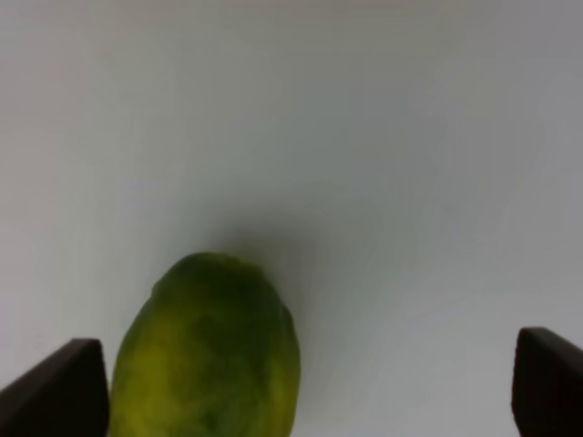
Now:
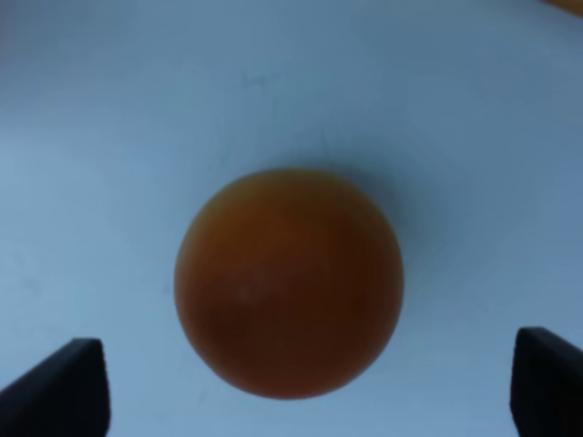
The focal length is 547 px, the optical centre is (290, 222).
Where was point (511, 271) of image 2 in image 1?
[36, 99]
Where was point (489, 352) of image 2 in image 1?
[43, 180]
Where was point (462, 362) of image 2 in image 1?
[22, 196]
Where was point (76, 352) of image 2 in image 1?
on the gripper
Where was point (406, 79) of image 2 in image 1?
out of view
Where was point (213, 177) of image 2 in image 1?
out of view
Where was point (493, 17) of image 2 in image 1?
out of view
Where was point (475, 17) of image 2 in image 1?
out of view
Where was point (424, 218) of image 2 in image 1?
out of view
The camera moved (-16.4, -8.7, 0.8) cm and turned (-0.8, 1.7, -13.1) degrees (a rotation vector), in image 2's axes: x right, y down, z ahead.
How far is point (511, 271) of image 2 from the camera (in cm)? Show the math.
In image 1: (36, 99)
Lens distortion: small
With the camera's turn undone = (36, 99) rotated by (0.8, -1.7, 13.1) degrees = (51, 32)
Parallax in x = 51 − 511 = -460 px
Pixels from centre = 51 − 290 = -239 px
Depth = (focal length × move right − pixels from centre × move ahead) / parallax = (547 × (-16.4) − (-239) × 0.8) / (-460) = (-8970.8 − (-191.2)) / (-460) = -8779.6 / (-460) = 19.1 cm
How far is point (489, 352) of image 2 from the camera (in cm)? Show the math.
In image 1: (43, 180)
Lens distortion: small
With the camera's turn undone = (43, 180) rotated by (0.8, -1.7, 13.1) degrees = (40, 114)
Parallax in x = 40 − 489 = -449 px
Pixels from centre = 40 − 290 = -250 px
Depth = (focal length × move right − pixels from centre × move ahead) / parallax = (547 × (-16.4) − (-250) × 0.8) / (-449) = (-8970.8 − (-200)) / (-449) = -8770.8 / (-449) = 19.5 cm
